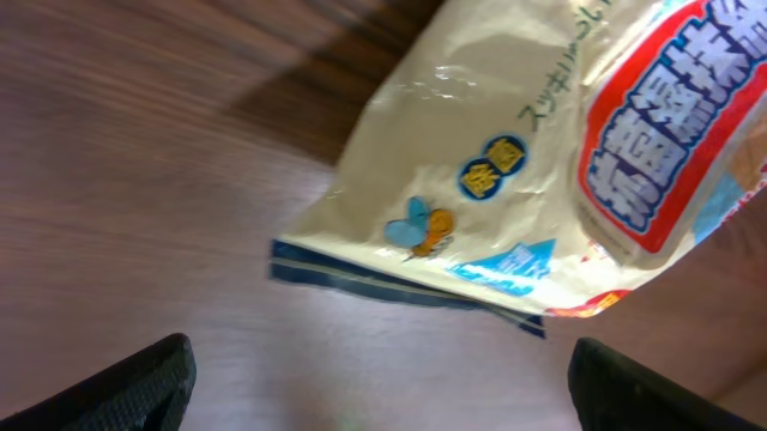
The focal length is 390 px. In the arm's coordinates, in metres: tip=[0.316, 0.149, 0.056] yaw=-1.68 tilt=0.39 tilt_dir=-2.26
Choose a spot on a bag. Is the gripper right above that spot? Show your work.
Bag: at (555, 155)
Going straight down, the gripper lands at: (324, 209)
Offset right in the image ≈ 0.058 m
Offset up in the image ≈ 0.033 m
Image right, in the arm's axes = (cos(yaw), sin(yaw)) = (cos(-1.68), sin(-1.68)) = (-0.109, -0.994)
Image up, in the arm's axes = (-sin(yaw), cos(yaw)) = (0.994, -0.109)
Move = offset right × image right + offset up × image up = 0.058 × (-0.109, -0.994) + 0.033 × (0.994, -0.109) = (0.026, -0.061) m
Target = tip + move = (0.316, 0.149) + (0.026, -0.061) = (0.342, 0.088) m
Length of the move = √(0.026² + (-0.061)²) = 0.066 m
Lined up (within 0.02 m)? 0.066 ≥ 0.02, so no
